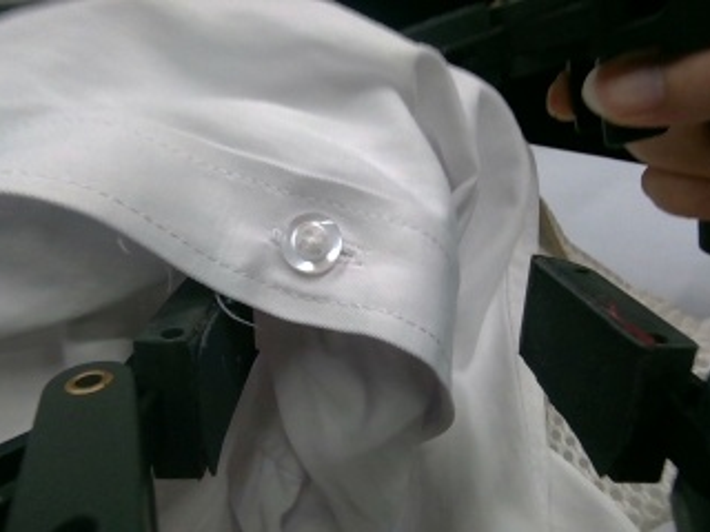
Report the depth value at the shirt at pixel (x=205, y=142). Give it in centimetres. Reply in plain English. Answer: Seen from the camera, the shirt at pixel (x=205, y=142) lies at a depth of 8.2 centimetres.
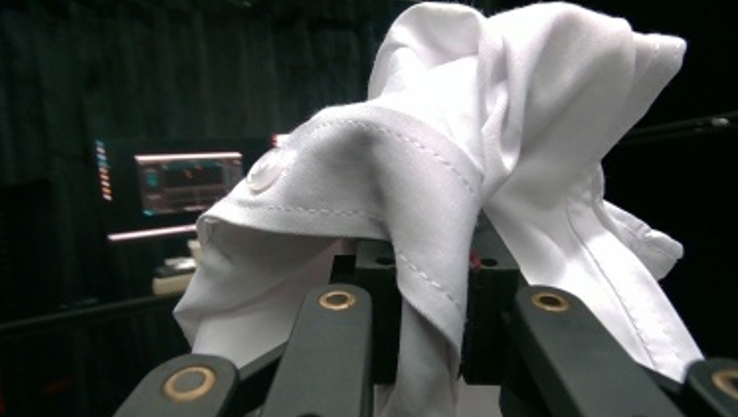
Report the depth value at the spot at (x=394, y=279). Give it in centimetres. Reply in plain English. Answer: Seen from the camera, the spot at (x=394, y=279) lies at a depth of 8.1 centimetres.
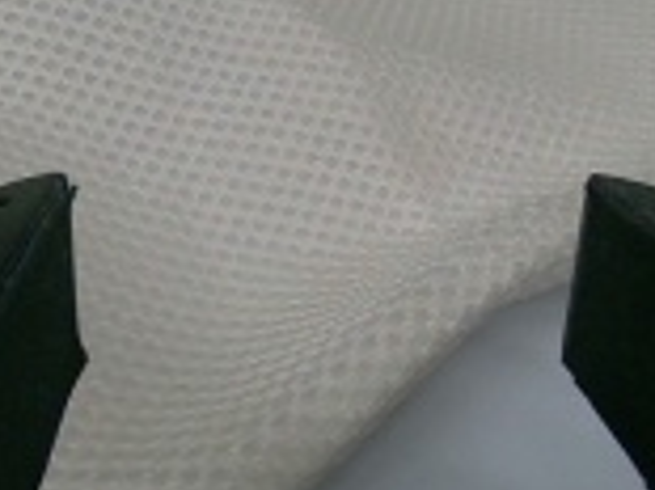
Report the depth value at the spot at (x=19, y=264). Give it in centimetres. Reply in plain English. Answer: Seen from the camera, the spot at (x=19, y=264) lies at a depth of 8.3 centimetres.
